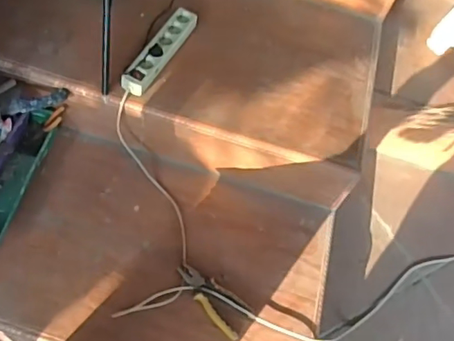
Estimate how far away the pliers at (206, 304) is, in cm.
116.0
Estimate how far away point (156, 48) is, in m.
1.239
